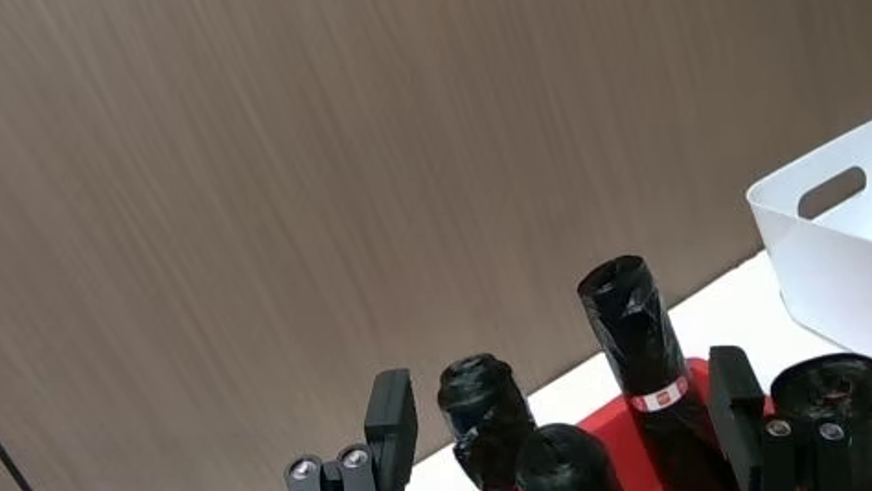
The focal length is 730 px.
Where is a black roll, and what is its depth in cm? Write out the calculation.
Pixel: (620, 293)
Edge pixels: (630, 403), (689, 377)
Size in the image = √((689 - 630)² + (403 - 377)²) = 64 px
Actual size ≈ 3.7 cm
Depth = focal length × actual size / size in the image = 730 × 3.7 / 64 = 42.2 cm
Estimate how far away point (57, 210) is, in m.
0.451
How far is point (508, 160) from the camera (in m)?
0.583
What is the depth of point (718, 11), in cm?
65.2
